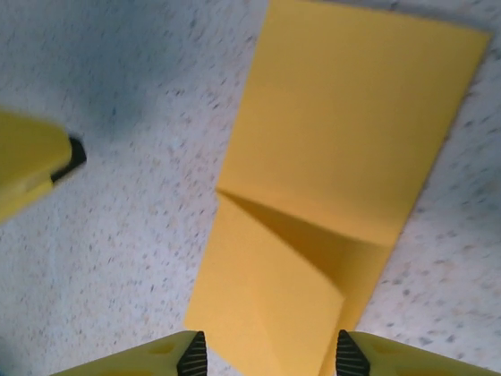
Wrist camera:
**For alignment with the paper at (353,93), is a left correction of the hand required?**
no

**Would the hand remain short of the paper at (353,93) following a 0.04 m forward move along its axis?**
yes

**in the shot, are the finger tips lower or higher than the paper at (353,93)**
lower

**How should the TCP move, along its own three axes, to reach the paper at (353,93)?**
right 0.036 m, up 0.054 m, forward 0.094 m

